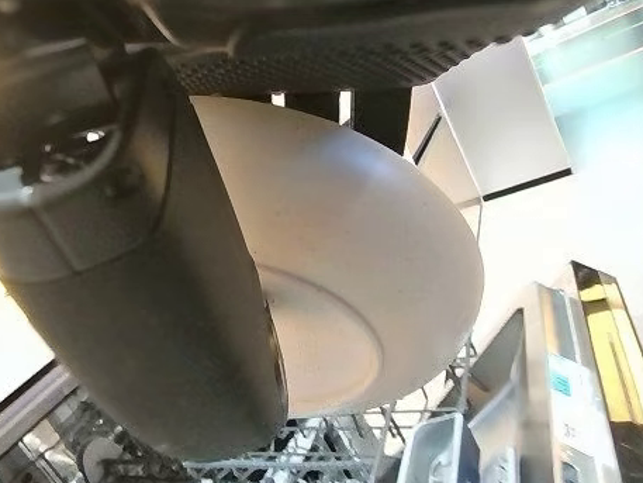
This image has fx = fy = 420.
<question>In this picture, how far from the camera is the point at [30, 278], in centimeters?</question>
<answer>Close to 4.9 centimeters.</answer>
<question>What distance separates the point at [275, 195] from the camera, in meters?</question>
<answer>Estimated at 0.092 meters.</answer>
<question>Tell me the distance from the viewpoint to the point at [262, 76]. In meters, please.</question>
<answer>0.080 meters.</answer>
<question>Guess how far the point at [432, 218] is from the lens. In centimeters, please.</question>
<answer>Roughly 10.7 centimeters from the viewpoint.</answer>
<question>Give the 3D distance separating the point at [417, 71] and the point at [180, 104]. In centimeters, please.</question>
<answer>Approximately 4.2 centimeters.</answer>
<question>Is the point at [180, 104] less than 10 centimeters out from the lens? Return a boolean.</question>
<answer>True</answer>
